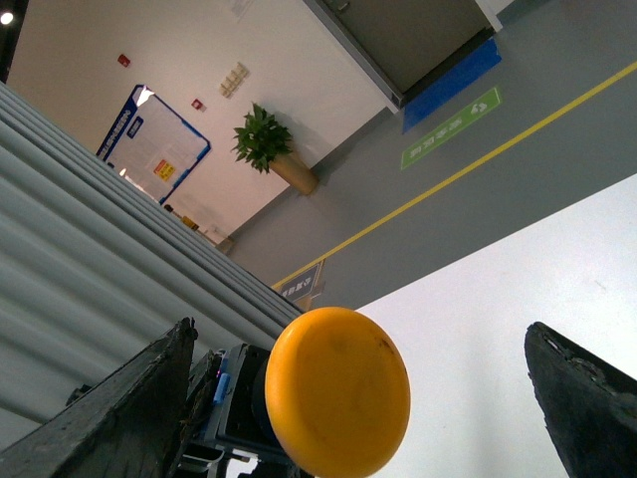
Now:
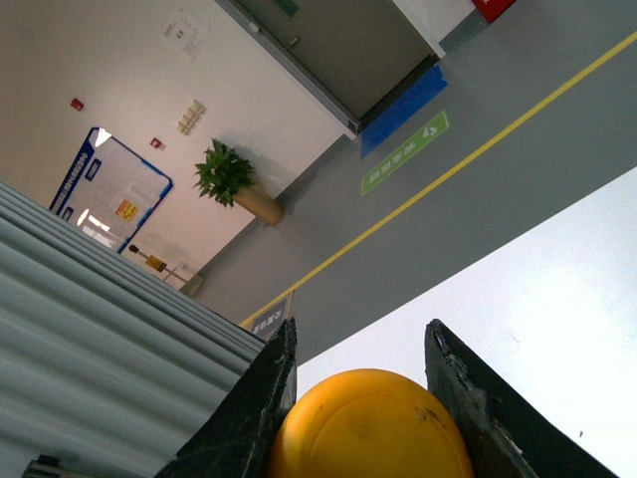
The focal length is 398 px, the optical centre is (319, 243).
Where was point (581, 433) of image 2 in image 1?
out of view
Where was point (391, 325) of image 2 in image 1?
[452, 274]
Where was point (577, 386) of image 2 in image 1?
out of view
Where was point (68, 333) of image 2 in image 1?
[111, 276]
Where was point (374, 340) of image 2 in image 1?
[433, 288]
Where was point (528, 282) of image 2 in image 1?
[614, 232]
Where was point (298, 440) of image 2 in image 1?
moved
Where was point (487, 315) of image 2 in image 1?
[564, 264]
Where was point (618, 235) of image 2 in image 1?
out of view
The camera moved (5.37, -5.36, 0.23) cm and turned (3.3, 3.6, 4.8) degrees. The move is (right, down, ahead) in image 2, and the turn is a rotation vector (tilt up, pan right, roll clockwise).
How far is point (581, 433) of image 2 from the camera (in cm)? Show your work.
In image 1: out of view, so can't triangulate
Depth ≈ 30.4 cm
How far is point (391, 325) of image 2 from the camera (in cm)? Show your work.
In image 1: (452, 274)
Lens distortion: small
Corrected for the turn = (452, 274) rotated by (-3.3, -3.6, -4.8) degrees = (428, 286)
Disparity in y = 286 − 325 = -39 px
Pixels from centre = 286 − 243 = 43 px
Depth = (focal length × move down − pixels from centre × move ahead) ÷ disparity = (398 × (-5.36) − 43 × 0.23) ÷ (-39) = (-2133.28 − 9.89) ÷ (-39) = -2143.17 ÷ (-39) = 55.0 cm
